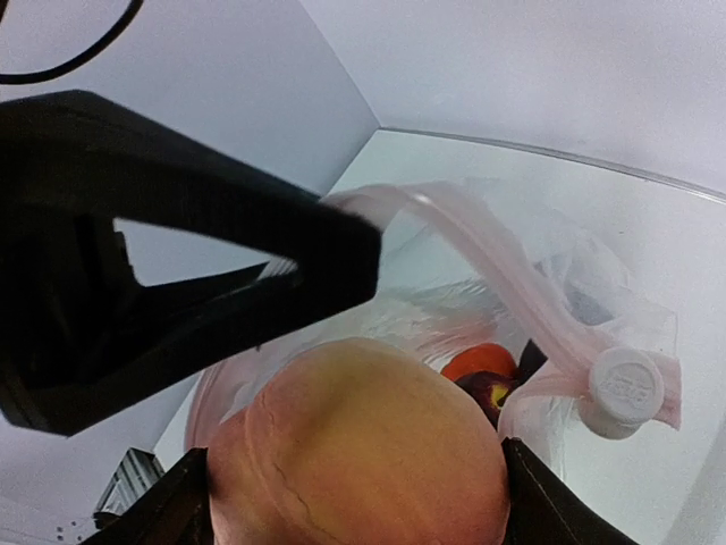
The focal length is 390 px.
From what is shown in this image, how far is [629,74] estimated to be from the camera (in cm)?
31.7

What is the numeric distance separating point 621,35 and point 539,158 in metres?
0.217

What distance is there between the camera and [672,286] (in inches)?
12.48

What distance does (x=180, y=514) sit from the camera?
6.7 cm

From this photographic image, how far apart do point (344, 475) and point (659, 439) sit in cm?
35.8

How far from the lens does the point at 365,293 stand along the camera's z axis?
0.076m

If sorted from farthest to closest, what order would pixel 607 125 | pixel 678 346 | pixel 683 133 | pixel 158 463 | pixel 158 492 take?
pixel 158 463 → pixel 607 125 → pixel 683 133 → pixel 678 346 → pixel 158 492

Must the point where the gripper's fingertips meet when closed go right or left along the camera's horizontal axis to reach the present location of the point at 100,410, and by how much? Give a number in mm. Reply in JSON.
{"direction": "left", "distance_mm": 52}

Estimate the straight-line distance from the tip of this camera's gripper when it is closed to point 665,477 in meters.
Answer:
0.343

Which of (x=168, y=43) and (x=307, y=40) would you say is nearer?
(x=168, y=43)

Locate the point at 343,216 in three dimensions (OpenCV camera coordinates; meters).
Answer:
(-0.002, -0.010, 0.069)

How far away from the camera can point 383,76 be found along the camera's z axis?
1.929 ft

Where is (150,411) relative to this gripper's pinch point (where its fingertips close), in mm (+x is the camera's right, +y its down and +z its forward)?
(-343, 180, 474)

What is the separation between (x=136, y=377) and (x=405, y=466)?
5.7cm

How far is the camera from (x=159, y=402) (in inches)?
22.56

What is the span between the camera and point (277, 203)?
6.3cm

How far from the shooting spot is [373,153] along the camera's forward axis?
0.669 metres

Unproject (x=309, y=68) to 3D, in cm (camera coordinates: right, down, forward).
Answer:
(-7.5, -33.6, 57.9)

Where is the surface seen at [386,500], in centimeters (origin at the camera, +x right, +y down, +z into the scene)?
(0.6, 4.5, 6.8)

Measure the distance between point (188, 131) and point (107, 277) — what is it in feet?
1.616

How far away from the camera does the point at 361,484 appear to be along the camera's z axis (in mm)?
70

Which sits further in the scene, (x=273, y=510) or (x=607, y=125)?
(x=607, y=125)

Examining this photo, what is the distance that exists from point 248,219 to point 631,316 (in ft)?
1.331

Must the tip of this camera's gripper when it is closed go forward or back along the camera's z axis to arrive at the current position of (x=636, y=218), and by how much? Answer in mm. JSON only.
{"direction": "forward", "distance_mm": 279}

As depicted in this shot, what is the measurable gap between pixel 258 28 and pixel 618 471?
0.710m

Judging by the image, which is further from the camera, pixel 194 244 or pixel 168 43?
pixel 194 244

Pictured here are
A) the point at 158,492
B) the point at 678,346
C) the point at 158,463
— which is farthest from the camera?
the point at 158,463
